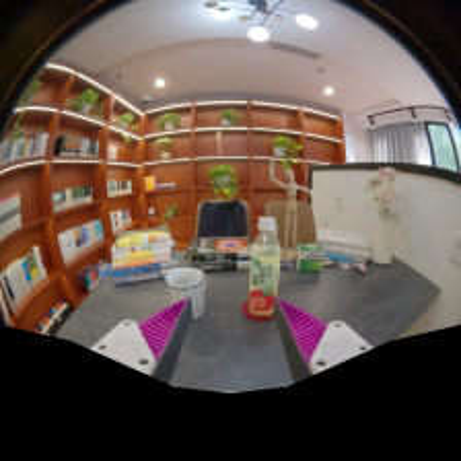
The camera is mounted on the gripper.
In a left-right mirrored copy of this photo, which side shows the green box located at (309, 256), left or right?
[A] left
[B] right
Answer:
[A]
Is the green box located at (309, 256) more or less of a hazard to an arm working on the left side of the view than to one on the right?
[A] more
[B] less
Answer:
[B]
